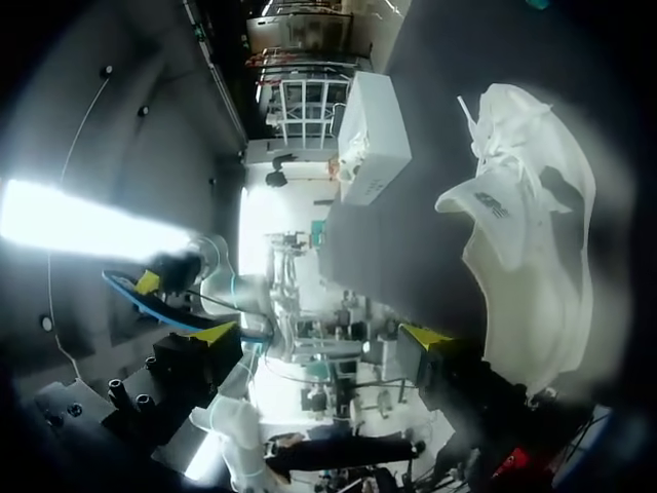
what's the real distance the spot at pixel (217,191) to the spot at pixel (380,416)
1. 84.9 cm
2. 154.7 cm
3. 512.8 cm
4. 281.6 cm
3
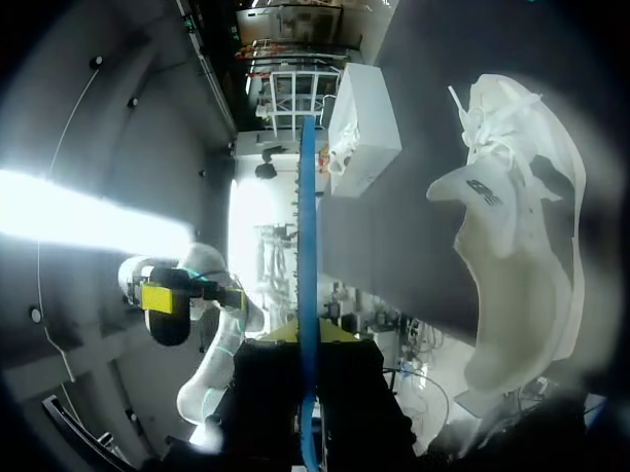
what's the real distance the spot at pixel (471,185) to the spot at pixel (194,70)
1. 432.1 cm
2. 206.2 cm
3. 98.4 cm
1
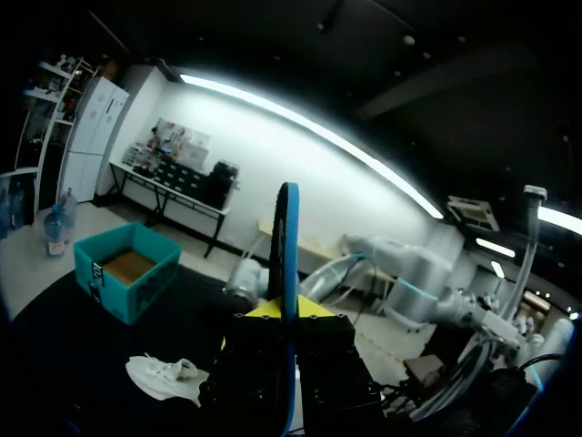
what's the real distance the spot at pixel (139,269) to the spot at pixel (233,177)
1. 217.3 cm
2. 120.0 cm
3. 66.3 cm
1
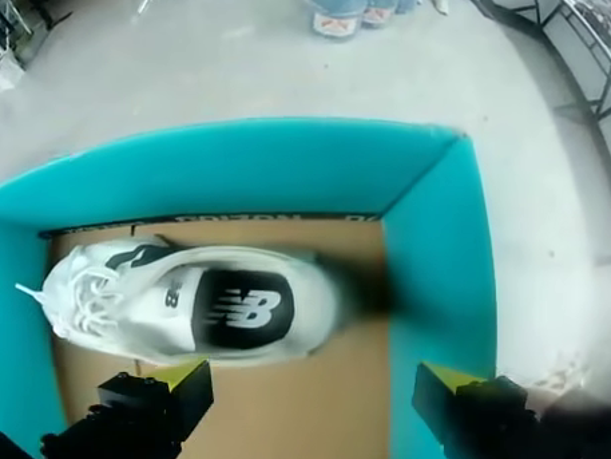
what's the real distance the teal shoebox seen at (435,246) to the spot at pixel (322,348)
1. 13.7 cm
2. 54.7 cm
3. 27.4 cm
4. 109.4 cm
1
